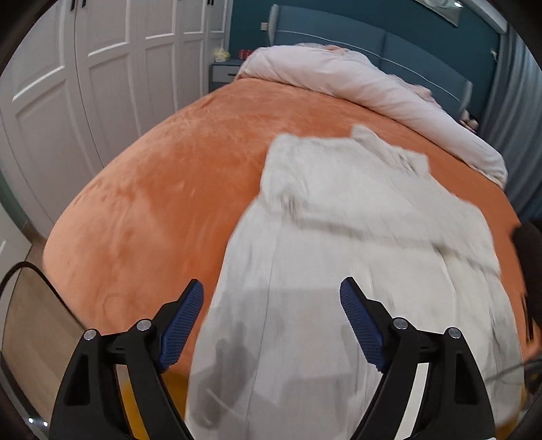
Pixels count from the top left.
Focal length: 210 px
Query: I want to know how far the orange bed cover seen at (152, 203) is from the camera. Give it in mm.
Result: 280 mm
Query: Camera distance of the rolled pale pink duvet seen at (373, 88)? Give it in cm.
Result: 70.7 cm
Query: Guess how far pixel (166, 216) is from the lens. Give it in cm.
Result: 26.9 cm
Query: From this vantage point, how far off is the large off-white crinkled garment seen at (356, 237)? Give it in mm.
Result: 250 mm
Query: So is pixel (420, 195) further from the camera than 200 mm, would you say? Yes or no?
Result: yes
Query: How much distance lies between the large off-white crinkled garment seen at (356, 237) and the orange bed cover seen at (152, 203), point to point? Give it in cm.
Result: 29.2 cm
